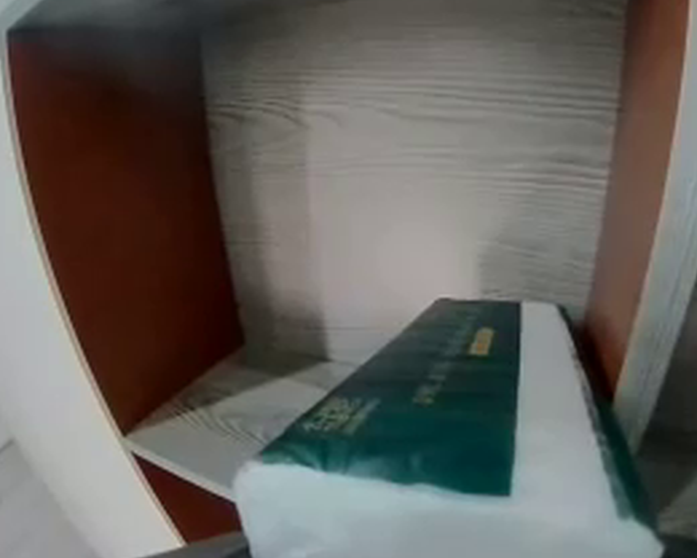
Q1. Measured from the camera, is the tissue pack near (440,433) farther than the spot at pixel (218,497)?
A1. no

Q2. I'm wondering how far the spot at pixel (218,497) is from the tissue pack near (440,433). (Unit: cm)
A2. approx. 34.1 centimetres

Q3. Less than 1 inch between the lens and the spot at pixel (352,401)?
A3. no

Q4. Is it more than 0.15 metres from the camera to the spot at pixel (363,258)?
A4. yes

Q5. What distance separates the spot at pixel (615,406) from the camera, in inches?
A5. approx. 3.4 inches

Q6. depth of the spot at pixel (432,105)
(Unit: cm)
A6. approx. 21.1 centimetres

